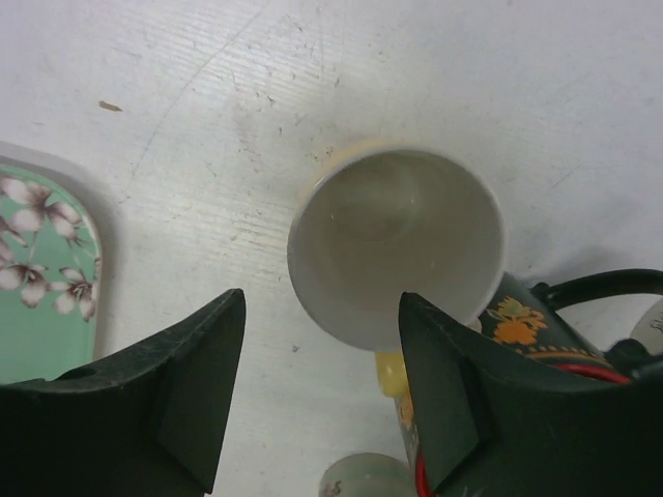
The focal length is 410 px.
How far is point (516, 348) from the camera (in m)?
0.16
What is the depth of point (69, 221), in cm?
24.2
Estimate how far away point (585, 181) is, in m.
0.24
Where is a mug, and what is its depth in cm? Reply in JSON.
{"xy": [395, 220], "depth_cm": 24.1}
